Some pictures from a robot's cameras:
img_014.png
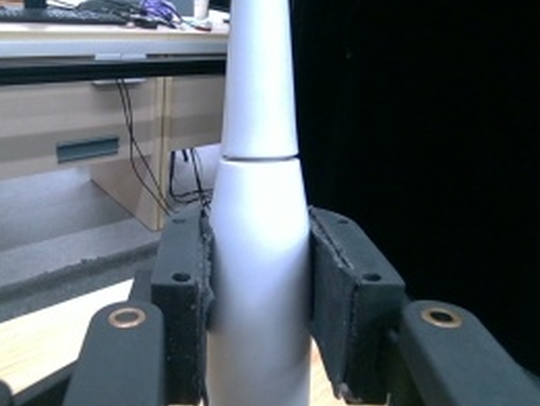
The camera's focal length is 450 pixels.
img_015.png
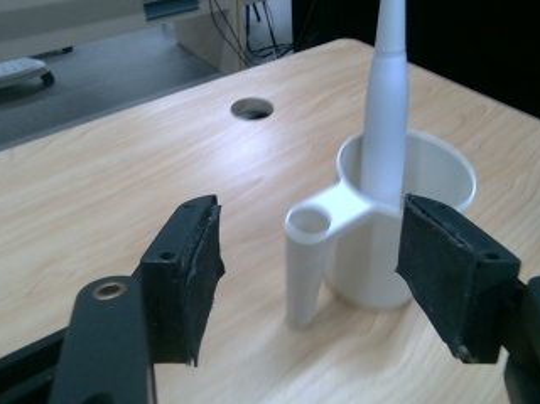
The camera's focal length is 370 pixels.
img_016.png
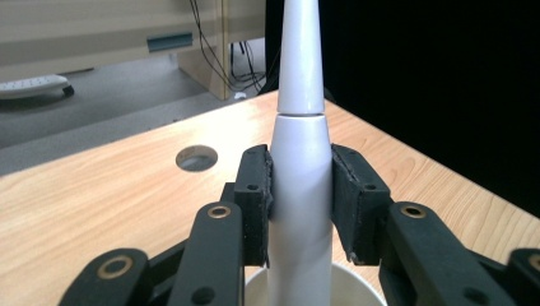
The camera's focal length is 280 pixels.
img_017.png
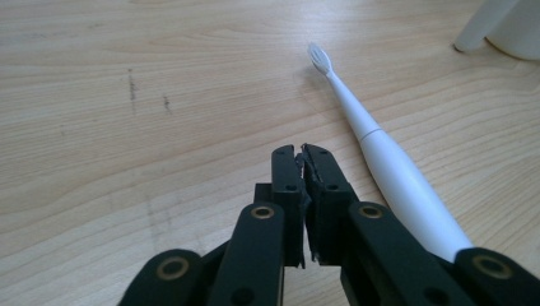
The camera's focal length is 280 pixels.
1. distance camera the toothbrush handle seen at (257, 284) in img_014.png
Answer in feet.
0.3 feet from the camera.
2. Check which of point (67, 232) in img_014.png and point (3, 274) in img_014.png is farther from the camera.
Point (67, 232) in img_014.png is the more distant one.
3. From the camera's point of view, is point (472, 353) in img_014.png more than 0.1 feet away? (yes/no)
Yes.
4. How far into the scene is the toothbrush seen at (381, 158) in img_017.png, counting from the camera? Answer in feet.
It's 0.5 feet away.
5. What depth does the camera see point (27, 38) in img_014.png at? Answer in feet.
3.7 feet, roughly.
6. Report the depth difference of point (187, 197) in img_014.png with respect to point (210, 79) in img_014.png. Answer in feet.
1.1 feet behind.
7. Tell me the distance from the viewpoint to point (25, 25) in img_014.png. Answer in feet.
Its depth is about 4.1 feet.
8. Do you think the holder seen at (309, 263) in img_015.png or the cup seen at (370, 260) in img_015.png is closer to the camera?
It looks like the holder is nearer.
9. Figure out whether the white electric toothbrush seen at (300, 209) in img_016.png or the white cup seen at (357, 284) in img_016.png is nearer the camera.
It's the white electric toothbrush.
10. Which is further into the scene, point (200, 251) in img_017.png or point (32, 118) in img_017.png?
Point (32, 118) in img_017.png is further.
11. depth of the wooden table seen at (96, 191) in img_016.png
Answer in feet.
Depth: 0.9 feet.
